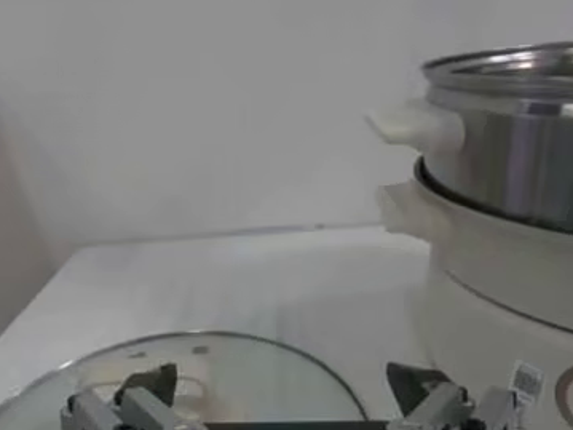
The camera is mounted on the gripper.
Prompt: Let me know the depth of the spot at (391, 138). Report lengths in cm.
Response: 31.7cm

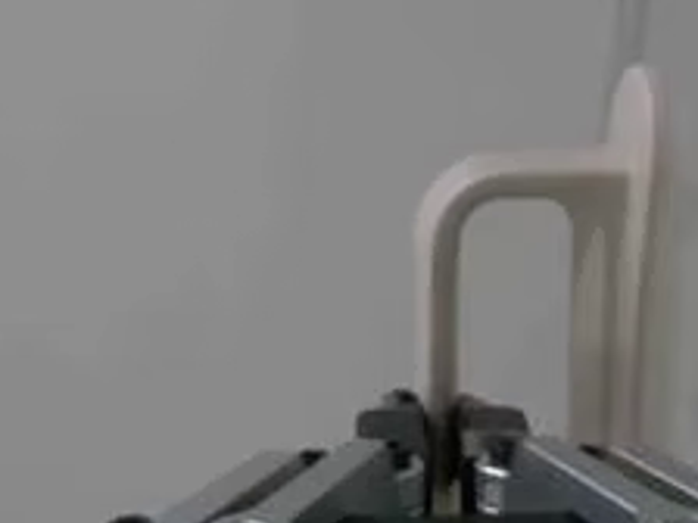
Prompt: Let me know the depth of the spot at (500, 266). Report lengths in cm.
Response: 56.6cm

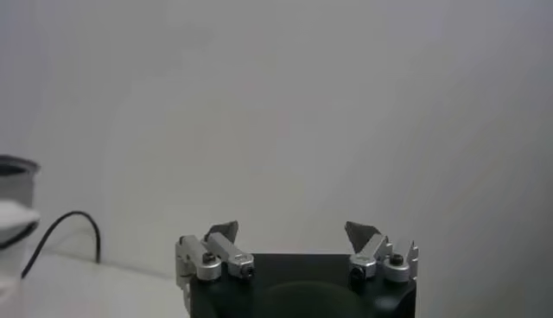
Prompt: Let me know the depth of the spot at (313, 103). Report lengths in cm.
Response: 49.6cm

